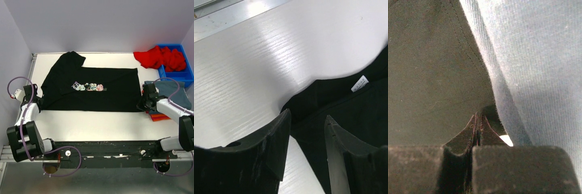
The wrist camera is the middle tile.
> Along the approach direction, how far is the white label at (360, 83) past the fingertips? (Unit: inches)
The white label at (360, 83) is 2.6 inches ahead.
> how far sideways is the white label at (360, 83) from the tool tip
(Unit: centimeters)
Roughly 6.9 centimeters to the right.
